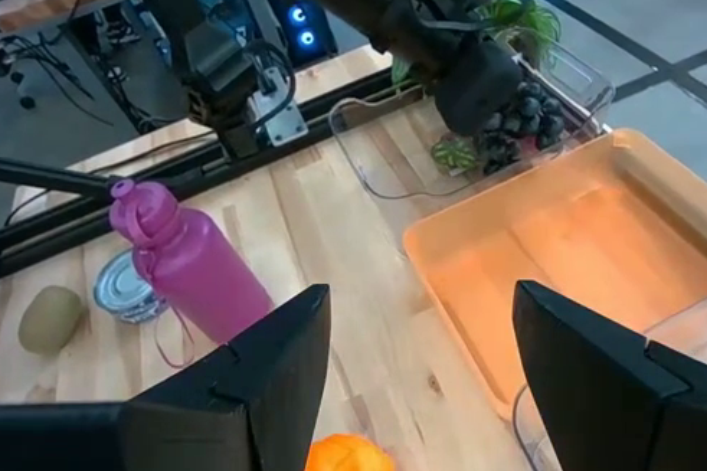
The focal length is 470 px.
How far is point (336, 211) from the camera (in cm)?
55.2
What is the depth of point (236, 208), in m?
0.588
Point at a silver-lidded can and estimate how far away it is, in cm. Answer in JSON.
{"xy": [125, 297], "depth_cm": 49.2}
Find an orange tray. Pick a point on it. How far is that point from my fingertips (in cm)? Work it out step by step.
Where the fingertips would meet: pixel (431, 308), depth ≈ 10.9 cm
Orange tray: pixel (606, 225), depth ≈ 46.3 cm
Forward = object depth − fingertip depth = 46.3 − 10.9 = 35.4 cm
Right of the fingertips ≈ 20.8 cm
Down from the fingertips ≈ -2.1 cm
Distance = √(forward² + right² + down²) = √(35.4² + 20.8² + (-2.1)²) = 41.1 cm
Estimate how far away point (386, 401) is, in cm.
40.2
